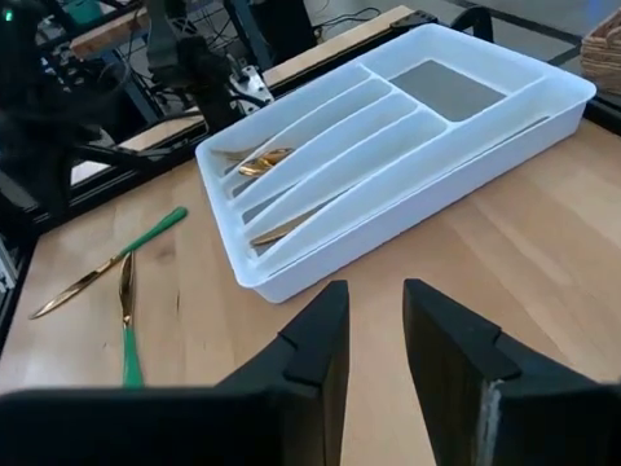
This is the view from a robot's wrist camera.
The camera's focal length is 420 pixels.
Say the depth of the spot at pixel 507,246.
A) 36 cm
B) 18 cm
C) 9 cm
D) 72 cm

A)

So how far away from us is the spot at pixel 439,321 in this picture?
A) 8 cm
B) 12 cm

A)

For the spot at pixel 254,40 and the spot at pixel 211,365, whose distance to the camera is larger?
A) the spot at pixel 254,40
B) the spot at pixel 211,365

A)

